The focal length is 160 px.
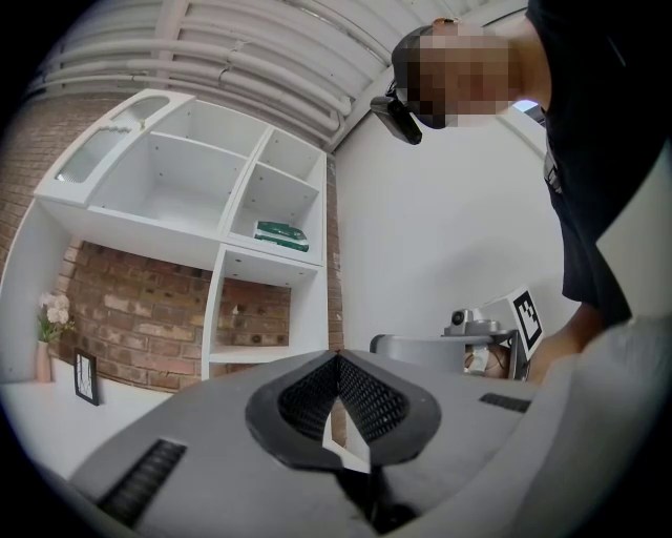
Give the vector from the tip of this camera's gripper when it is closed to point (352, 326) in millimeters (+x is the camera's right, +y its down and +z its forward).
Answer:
(67, 243, 685)

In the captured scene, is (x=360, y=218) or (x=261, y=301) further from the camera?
(x=360, y=218)

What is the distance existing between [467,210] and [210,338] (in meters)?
0.828

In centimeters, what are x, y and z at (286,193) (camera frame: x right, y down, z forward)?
(-21.2, -31.0, 59.6)

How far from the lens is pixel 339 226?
1068mm

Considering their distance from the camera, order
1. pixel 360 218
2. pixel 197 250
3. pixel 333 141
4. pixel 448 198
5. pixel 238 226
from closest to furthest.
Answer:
pixel 197 250, pixel 448 198, pixel 238 226, pixel 360 218, pixel 333 141

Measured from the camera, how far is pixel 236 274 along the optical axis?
47.6cm

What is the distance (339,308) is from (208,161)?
0.897 meters

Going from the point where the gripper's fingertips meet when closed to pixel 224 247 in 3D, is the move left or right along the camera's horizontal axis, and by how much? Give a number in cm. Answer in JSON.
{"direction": "left", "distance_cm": 27.7}

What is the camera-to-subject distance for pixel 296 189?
1.914 ft

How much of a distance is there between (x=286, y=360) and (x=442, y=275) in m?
0.580

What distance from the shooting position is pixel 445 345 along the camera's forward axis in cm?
9.7

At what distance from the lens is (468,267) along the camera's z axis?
43.5cm

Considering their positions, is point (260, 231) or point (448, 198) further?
point (448, 198)

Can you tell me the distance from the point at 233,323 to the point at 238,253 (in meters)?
0.349

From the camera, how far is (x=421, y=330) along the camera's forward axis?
0.523 metres

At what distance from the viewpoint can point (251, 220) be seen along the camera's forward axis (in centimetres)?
63.1

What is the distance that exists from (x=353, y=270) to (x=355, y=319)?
10.53 inches

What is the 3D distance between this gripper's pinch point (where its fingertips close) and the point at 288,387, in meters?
0.059

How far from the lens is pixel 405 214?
0.671 meters

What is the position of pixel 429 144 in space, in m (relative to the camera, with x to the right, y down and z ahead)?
(0.458, -0.622, 0.600)

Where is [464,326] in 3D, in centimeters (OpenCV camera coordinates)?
(14.7, 6.6, 14.9)

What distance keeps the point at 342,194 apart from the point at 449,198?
2.554 ft

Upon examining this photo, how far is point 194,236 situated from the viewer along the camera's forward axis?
0.965ft

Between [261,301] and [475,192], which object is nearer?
[475,192]

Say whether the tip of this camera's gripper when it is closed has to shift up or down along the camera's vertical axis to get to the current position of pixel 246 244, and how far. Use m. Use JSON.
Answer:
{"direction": "up", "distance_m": 0.117}

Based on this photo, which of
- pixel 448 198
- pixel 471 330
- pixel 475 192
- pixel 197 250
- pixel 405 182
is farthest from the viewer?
pixel 405 182
